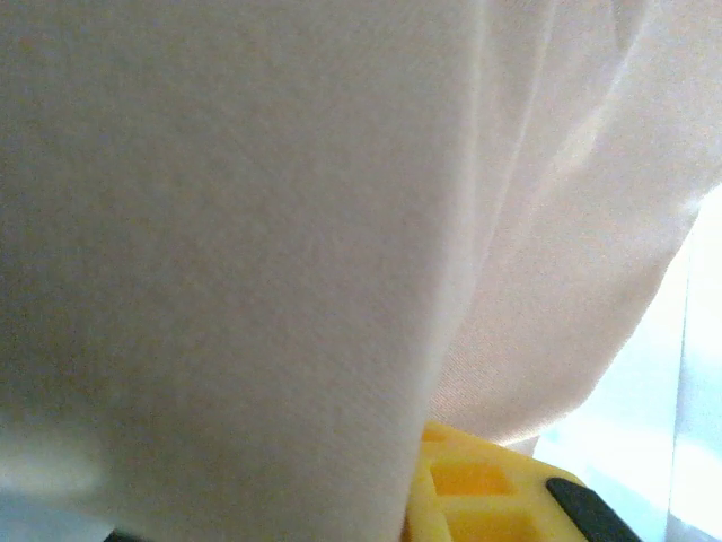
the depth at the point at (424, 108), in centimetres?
7.4 centimetres.
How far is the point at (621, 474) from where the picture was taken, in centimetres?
31.0 centimetres.
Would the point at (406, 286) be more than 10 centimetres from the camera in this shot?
No.
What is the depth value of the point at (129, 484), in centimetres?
5.8 centimetres.
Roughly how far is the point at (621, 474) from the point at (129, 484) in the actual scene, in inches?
13.8 inches.
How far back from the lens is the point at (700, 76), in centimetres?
21.0 centimetres.
